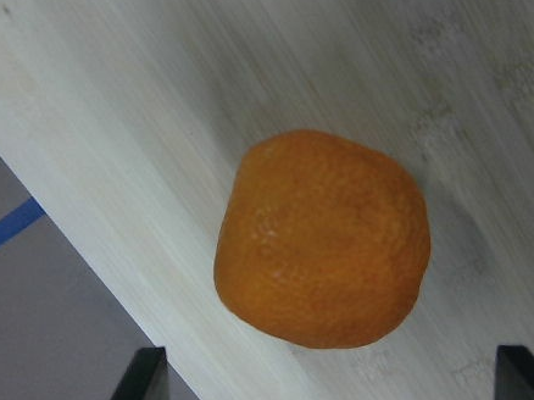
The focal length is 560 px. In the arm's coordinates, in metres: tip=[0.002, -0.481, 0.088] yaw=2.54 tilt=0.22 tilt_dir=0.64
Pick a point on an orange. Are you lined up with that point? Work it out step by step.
Orange: pixel (322, 255)
Going straight down, the gripper lands at: (327, 328)
Gap right in the picture: about -0.002 m
Gap up in the picture: about 0.023 m
Picture right, in the arm's axes = (cos(yaw), sin(yaw)) = (cos(2.54), sin(2.54)) = (-0.824, 0.566)
Picture up, in the arm's axes = (-sin(yaw), cos(yaw)) = (-0.566, -0.824)
Move = gap right * picture right + gap up * picture up = -0.002 * (-0.824, 0.566) + 0.023 * (-0.566, -0.824) = (-0.011, -0.020) m
New position = tip + move = (0.002, -0.481) + (-0.011, -0.020) = (-0.009, -0.501) m
Distance to move = sqrt((-0.011)^2 + (-0.020)^2) = 0.023 m
Lined up (within 0.02 m)? 0.023 >= 0.02, so no
